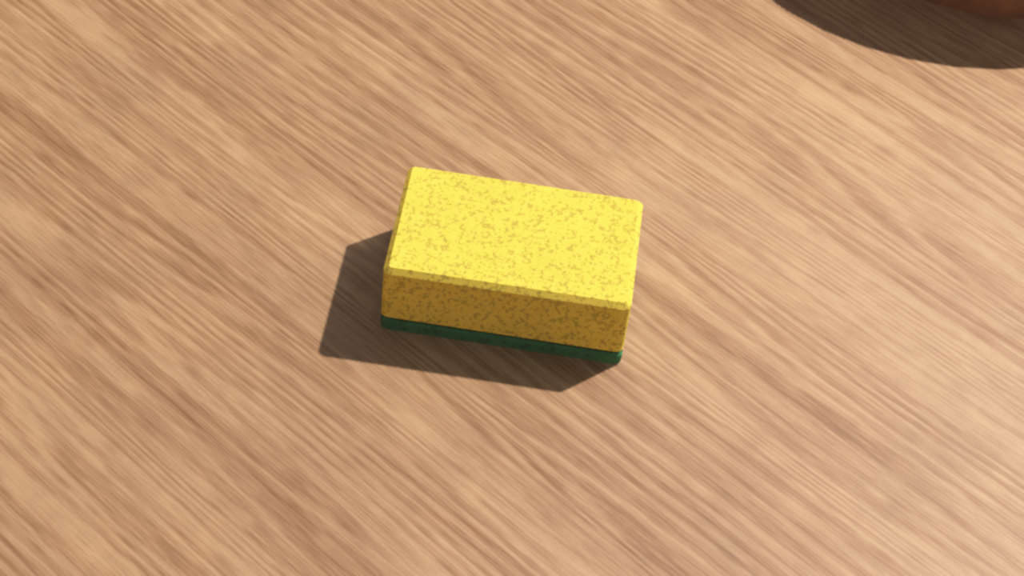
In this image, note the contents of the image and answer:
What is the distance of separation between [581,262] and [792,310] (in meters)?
0.10

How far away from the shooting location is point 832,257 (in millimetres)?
814

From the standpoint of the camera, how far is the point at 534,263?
0.75 meters

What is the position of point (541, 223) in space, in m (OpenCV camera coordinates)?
(0.011, -0.025, 0.764)

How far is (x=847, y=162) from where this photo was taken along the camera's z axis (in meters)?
0.86

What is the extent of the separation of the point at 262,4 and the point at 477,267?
0.22m

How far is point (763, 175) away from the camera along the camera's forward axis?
0.85 m

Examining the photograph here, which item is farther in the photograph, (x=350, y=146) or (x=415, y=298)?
(x=350, y=146)

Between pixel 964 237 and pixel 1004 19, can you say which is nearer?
pixel 964 237

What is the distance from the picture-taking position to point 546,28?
2.970 feet

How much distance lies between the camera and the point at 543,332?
0.75 metres

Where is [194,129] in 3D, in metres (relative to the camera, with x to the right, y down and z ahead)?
(-0.136, -0.068, 0.835)

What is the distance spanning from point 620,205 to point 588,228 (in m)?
0.02

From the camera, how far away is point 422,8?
90.8 centimetres

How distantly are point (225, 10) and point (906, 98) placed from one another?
0.32 m

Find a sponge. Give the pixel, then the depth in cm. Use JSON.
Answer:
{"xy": [512, 265], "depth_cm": 74.6}

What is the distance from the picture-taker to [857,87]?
0.90 meters

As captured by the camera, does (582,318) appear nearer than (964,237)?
Yes
